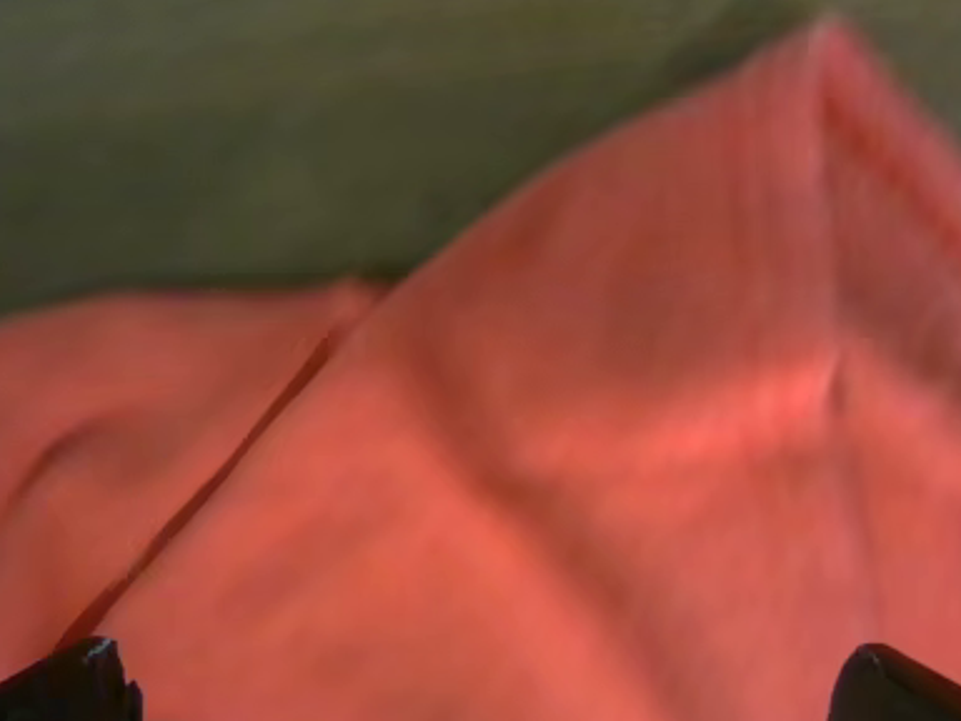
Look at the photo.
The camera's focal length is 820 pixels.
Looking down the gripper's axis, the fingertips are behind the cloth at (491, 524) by 7.4 cm.
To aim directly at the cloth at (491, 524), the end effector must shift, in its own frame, down.
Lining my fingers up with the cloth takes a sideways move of 0.2 cm to the right.
